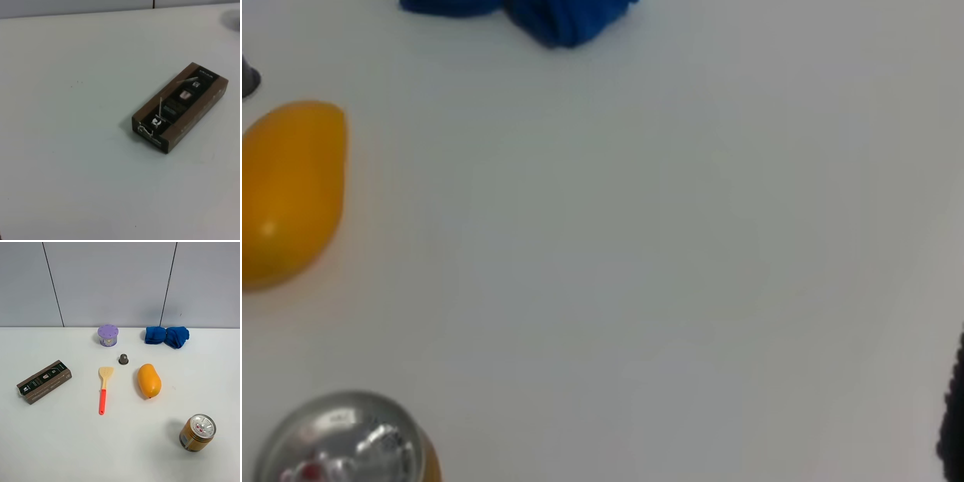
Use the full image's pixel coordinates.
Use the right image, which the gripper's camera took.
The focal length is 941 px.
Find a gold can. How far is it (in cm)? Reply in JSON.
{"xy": [351, 467], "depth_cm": 32.6}
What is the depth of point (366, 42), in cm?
62.9
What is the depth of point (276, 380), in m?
0.451
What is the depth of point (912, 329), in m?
0.470
